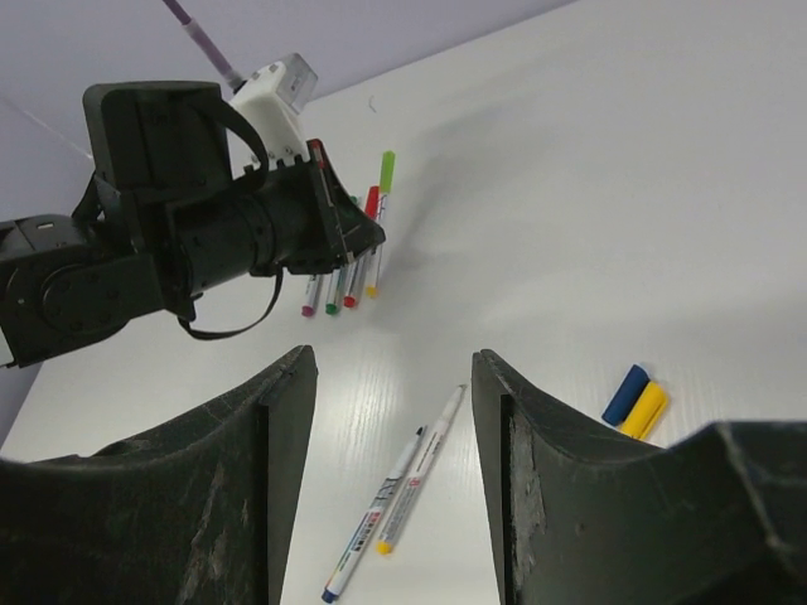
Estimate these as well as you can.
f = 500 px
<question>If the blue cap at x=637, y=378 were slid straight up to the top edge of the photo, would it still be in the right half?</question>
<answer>yes</answer>
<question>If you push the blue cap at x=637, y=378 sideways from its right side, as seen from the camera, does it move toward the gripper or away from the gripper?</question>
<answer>toward the gripper</answer>
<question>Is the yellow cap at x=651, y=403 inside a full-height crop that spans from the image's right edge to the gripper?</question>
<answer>yes</answer>
